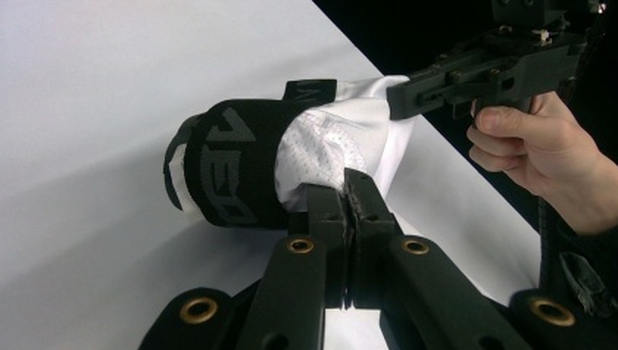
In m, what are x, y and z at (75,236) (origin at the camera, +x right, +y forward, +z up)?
(-0.117, 0.159, -0.031)

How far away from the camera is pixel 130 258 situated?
166mm

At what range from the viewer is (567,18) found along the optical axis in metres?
0.219

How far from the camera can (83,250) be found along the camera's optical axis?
0.515 ft

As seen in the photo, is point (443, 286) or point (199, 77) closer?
point (443, 286)

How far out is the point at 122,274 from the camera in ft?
0.526

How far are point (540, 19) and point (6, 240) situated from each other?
0.327 m

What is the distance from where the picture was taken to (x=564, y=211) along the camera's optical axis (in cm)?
30.0

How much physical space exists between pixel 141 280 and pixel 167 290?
0.014m

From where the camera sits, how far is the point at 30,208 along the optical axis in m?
0.155

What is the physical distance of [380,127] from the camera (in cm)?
16.8

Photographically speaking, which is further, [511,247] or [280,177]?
[511,247]

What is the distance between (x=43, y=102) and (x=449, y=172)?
1.282 ft

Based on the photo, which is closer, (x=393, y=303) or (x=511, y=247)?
(x=393, y=303)

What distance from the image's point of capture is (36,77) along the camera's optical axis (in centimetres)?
19.4

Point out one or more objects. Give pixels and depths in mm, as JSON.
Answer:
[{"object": "black waistband", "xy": [228, 165], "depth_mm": 109}]

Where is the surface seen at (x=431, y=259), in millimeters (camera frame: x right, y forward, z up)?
(26, 68, -18)

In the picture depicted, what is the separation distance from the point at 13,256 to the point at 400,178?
29.8 centimetres
